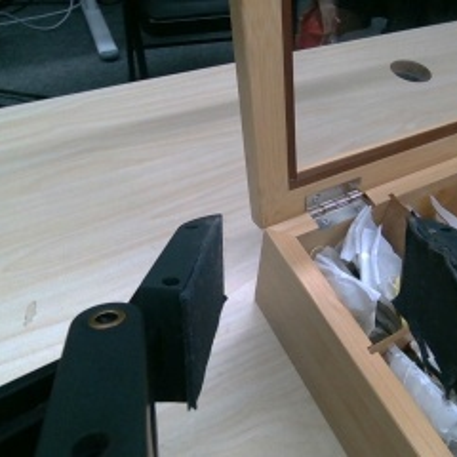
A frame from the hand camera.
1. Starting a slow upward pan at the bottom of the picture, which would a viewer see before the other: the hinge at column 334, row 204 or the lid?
the hinge
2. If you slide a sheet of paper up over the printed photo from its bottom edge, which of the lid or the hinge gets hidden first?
the hinge
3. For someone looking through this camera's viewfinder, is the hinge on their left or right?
right
